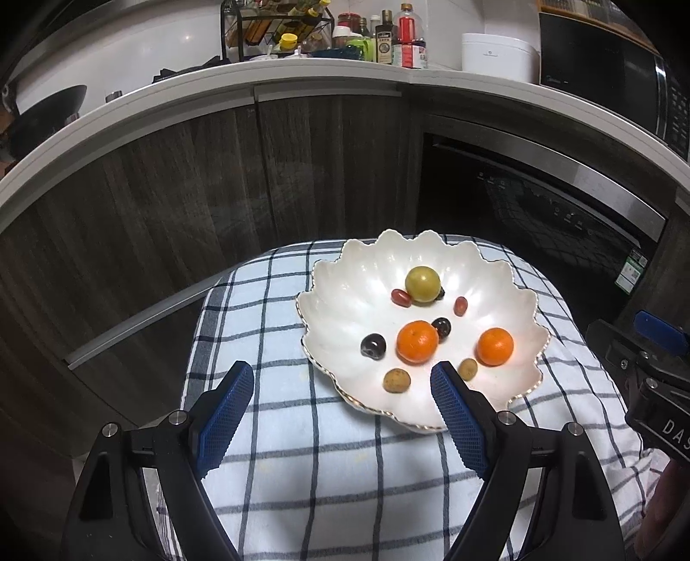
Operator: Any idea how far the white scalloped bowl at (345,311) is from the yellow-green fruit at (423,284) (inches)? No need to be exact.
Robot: Around 4 in.
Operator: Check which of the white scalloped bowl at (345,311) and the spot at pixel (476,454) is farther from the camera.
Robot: The white scalloped bowl at (345,311).
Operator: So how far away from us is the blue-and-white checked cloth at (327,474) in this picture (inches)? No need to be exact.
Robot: Around 8 in.
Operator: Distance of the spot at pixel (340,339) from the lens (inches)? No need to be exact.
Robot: Around 12 in.
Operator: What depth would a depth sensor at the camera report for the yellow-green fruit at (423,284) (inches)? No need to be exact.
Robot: Around 13 in.
